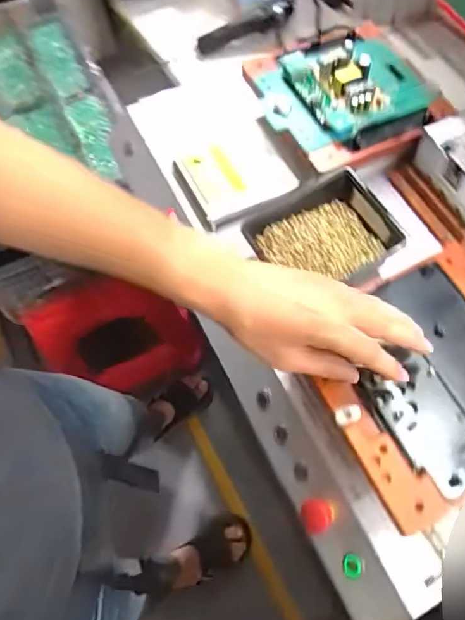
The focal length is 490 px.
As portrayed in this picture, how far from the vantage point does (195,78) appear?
3.153 feet

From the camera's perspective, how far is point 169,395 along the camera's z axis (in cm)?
145.4

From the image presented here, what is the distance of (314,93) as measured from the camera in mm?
580

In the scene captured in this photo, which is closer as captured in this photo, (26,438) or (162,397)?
(26,438)

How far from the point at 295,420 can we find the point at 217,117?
70.9 cm

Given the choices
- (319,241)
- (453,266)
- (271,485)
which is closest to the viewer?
(453,266)

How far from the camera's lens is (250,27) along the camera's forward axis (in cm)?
93.2

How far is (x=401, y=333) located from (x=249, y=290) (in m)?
0.124

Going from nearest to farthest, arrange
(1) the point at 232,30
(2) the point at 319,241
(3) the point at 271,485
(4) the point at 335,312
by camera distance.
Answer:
(4) the point at 335,312 < (2) the point at 319,241 < (1) the point at 232,30 < (3) the point at 271,485

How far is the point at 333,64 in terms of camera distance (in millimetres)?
565

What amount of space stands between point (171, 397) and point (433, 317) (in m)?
1.100

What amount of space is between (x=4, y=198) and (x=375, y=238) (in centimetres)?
33.7

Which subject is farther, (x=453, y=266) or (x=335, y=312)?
(x=453, y=266)

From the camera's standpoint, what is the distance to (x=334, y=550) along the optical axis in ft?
1.432

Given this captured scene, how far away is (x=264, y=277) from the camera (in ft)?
1.232

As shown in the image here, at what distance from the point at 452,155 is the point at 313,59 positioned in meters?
0.221

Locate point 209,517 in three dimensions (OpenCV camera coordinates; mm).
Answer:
(-46, 523, 1294)

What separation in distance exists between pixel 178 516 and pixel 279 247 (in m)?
0.981

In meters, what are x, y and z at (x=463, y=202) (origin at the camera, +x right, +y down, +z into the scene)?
(0.254, -0.117, 0.503)

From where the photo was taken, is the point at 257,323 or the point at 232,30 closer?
the point at 257,323

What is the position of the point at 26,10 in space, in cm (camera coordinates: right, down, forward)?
(-39.2, -59.0, 104.1)

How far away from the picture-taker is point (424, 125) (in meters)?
0.522

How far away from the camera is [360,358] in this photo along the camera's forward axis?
0.361 m
